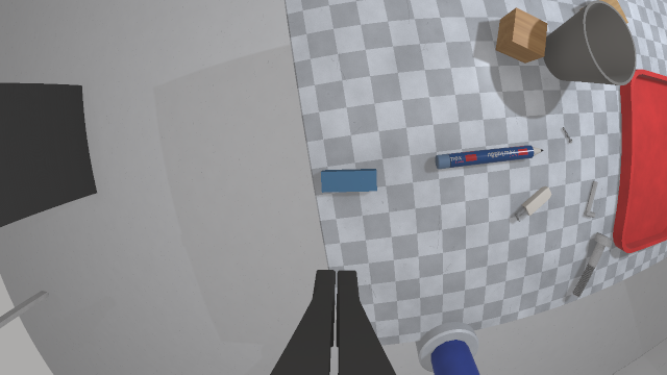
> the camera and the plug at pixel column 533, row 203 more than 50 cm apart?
no
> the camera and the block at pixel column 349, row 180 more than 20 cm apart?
yes
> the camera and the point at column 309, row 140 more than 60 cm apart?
no
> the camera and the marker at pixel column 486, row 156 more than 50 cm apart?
no
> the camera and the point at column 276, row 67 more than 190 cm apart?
no
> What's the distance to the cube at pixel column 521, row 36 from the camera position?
approximately 22.4 cm
